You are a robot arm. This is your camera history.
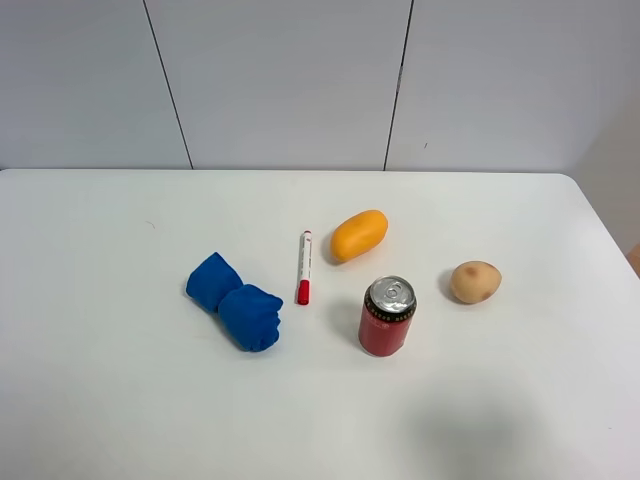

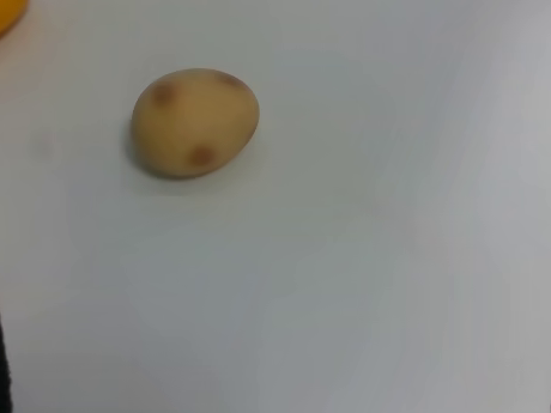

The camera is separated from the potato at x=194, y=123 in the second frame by 407 millimetres.
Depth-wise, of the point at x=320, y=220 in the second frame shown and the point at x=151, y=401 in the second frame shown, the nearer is the point at x=151, y=401 in the second frame shown.
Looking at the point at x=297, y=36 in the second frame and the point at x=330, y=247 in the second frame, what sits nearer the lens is the point at x=330, y=247 in the second frame.
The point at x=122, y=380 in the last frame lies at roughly 381 millimetres from the camera.
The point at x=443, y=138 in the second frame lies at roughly 467 millimetres from the camera.
